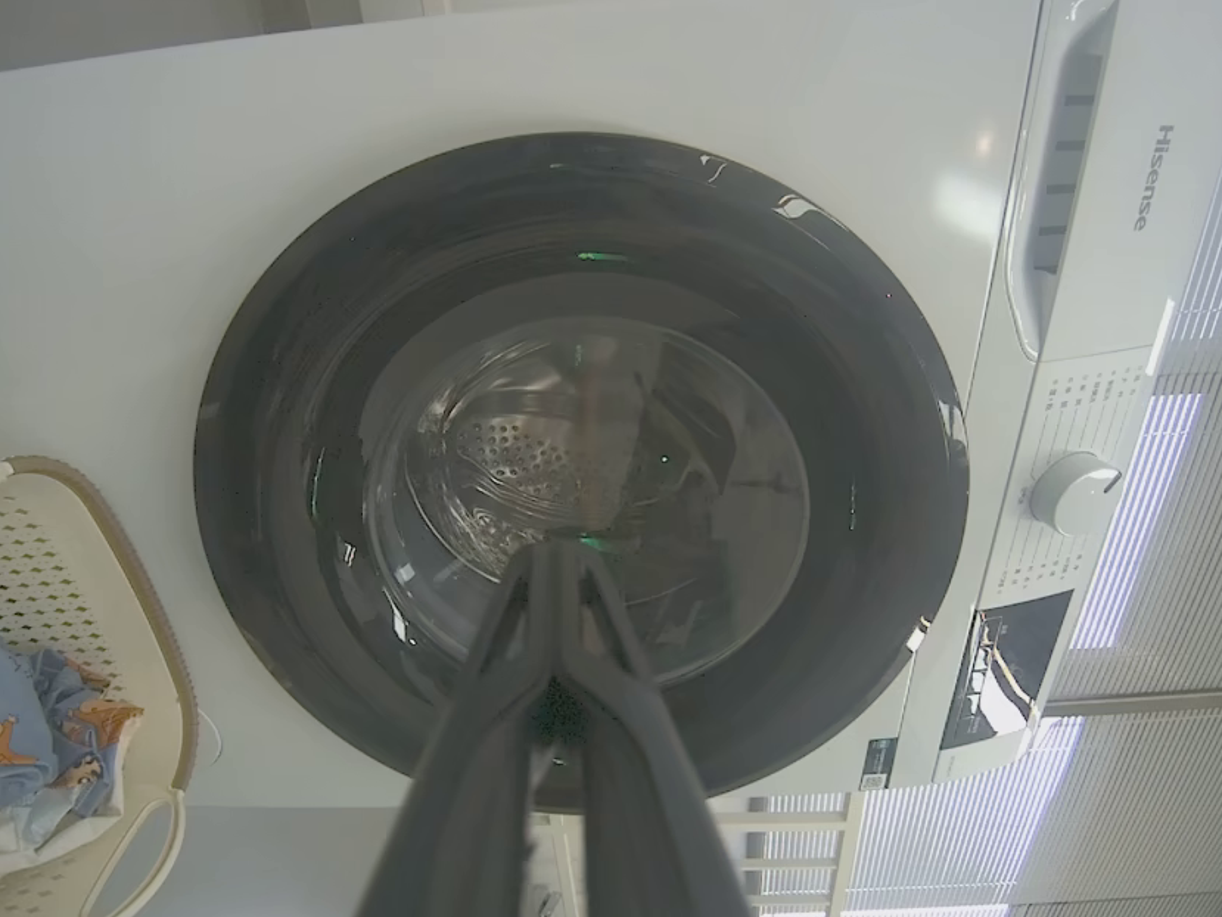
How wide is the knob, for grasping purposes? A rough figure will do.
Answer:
2 inches
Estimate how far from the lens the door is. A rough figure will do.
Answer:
16 inches
